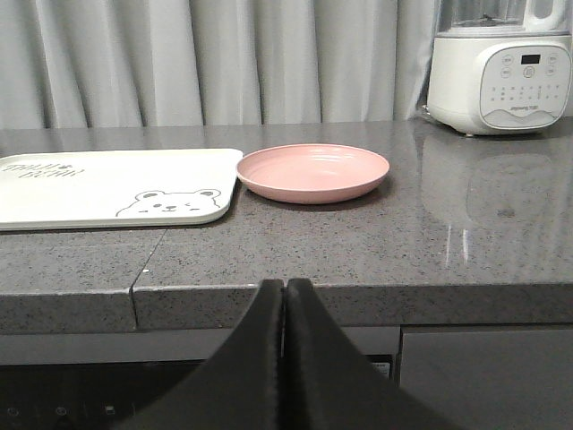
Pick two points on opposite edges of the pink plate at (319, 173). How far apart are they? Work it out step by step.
Actual span ≈ 18.6 cm
Opposite edges: (237, 173), (385, 173)
Span in pixels = 385 − 237 = 148 px
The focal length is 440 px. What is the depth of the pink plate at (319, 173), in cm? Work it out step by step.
Distance = focal length × actual span ÷ span in pixels = 440 × 18.6 ÷ 148 = 55.3 cm
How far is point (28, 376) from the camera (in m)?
0.413
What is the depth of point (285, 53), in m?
0.922
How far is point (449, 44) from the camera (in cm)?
77.2
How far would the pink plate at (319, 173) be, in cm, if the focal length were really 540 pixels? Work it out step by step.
Distance = focal length × actual span ÷ span in pixels = 540 × 18.6 ÷ 148 = 67.9 cm
